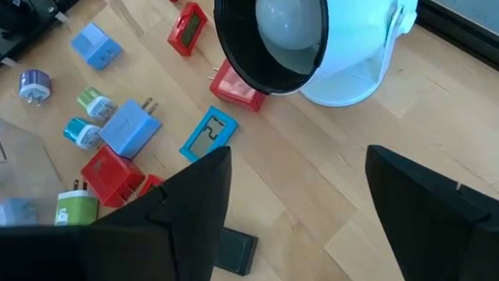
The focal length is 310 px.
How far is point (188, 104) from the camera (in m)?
0.39
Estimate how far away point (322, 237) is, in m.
0.29
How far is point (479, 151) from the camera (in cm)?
28.4
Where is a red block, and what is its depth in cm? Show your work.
Location: (112, 175)
Endpoints: (90, 159), (130, 194)
Size in pixels = sqrt((130 - 90)**2 + (194 - 159)**2) = 53 px
Real size ~ 6.3 cm
Depth = focal length * real size / size in pixels = 310 * 6.3 / 53 = 36.8 cm
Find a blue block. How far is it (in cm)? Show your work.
Location: (95, 45)
Endpoints: (80, 32), (110, 62)
Size in pixels = sqrt((110 - 80)**2 + (62 - 32)**2) = 42 px
Real size ~ 6.1 cm
Depth = focal length * real size / size in pixels = 310 * 6.1 / 42 = 45.0 cm
